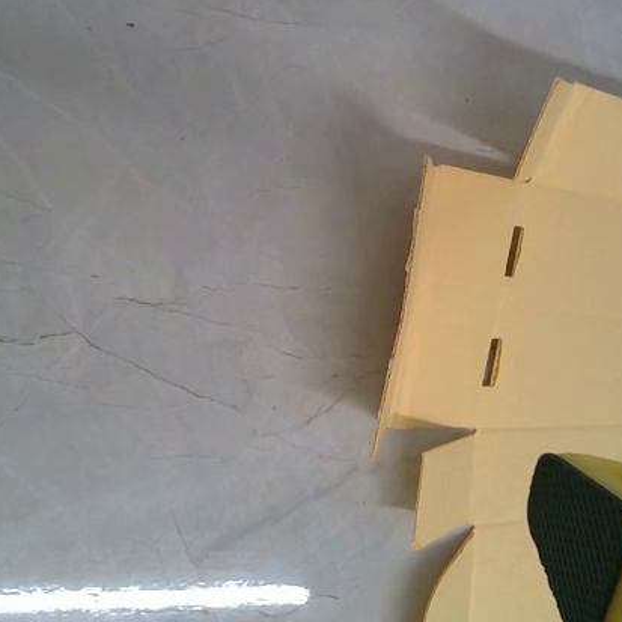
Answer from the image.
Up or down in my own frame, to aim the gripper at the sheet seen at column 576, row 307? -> Move the gripper down.
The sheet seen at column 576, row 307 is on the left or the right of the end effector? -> I'm going with right.
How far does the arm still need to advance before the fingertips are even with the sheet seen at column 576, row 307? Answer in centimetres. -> It's 14.9 cm.
